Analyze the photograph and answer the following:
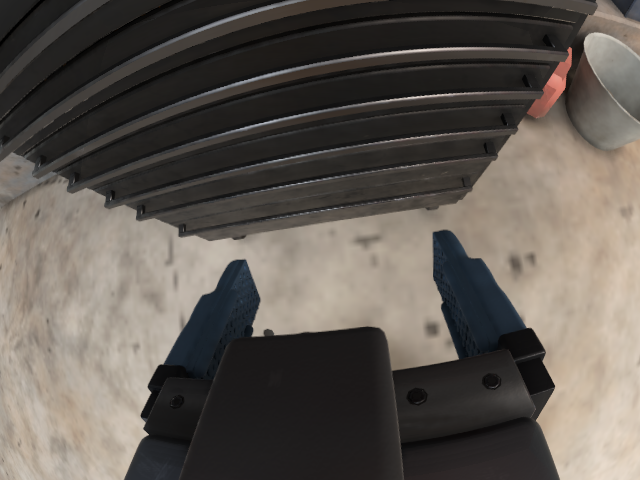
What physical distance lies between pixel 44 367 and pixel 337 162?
1.604 meters

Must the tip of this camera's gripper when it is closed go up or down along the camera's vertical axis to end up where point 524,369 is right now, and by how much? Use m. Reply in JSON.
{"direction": "down", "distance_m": 0.021}

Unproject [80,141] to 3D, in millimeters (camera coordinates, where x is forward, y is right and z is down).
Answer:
(257, -264, -109)

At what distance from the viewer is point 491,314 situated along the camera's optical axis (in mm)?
87

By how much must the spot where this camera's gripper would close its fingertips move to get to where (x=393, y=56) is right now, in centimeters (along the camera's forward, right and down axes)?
(3.5, 4.2, -14.8)

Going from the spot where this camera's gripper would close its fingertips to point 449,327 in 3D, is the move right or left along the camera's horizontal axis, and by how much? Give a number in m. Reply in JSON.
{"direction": "right", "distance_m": 0.043}

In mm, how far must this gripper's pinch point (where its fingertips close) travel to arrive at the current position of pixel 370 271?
672

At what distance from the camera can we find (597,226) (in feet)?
2.323

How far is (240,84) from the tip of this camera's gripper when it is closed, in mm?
158

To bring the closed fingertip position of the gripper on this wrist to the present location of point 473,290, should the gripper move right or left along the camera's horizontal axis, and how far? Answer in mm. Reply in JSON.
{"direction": "right", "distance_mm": 44}

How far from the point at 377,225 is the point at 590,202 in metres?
0.734

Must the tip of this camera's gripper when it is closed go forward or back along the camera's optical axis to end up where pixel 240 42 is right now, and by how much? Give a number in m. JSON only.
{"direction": "forward", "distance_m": 0.035}

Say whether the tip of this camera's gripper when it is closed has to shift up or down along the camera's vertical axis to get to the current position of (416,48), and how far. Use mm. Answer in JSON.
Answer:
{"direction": "up", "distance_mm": 154}

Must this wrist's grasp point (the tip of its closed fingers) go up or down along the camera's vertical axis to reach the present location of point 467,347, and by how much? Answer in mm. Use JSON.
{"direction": "down", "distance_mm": 25}

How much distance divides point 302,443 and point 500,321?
0.076m

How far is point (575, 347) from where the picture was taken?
0.656 metres

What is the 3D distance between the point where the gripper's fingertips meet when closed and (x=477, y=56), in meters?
0.194

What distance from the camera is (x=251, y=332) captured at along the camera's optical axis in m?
0.141

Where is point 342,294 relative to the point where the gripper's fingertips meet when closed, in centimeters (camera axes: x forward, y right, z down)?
(65.7, 4.9, 13.1)

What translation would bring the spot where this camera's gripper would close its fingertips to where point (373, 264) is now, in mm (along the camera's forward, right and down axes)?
(660, 132, 51)
